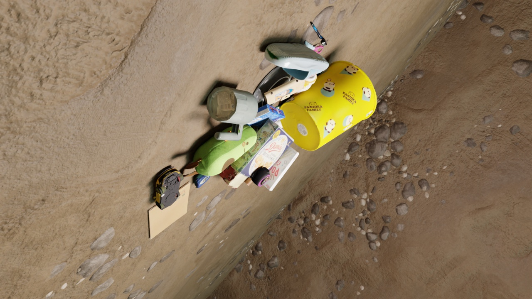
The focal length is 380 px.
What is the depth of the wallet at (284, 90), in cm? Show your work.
Edge pixels: (265, 100), (304, 81)
Real size across the line of sight ~ 12.1 cm
Size in pixels = sqrt((304 - 265)**2 + (100 - 81)**2) = 43 px
Depth = focal length * real size / size in pixels = 380 * 12.1 / 43 = 106.9 cm
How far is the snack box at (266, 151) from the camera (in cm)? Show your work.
Edge pixels: (279, 122), (238, 172)
Real size across the line of sight ~ 20.2 cm
Size in pixels = sqrt((279 - 238)**2 + (172 - 122)**2) = 65 px
Depth = focal length * real size / size in pixels = 380 * 20.2 / 65 = 118.1 cm
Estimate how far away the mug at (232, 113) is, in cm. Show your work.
Edge pixels: (231, 87), (231, 141)
Real size across the line of sight ~ 12.3 cm
Size in pixels = 141 - 87 = 54 px
Depth = focal length * real size / size in pixels = 380 * 12.3 / 54 = 86.6 cm
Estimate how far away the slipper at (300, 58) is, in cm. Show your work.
Edge pixels: (272, 43), (318, 73)
Real size across the line of sight ~ 14.0 cm
Size in pixels = sqrt((318 - 272)**2 + (73 - 43)**2) = 55 px
Depth = focal length * real size / size in pixels = 380 * 14.0 / 55 = 96.7 cm
